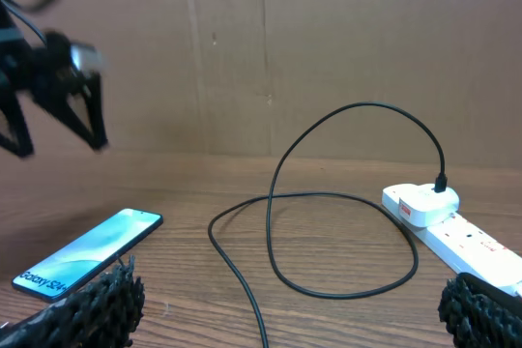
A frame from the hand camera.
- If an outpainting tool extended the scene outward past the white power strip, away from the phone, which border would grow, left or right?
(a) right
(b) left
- (a) right
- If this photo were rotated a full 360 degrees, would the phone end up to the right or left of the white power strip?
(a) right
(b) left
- (b) left
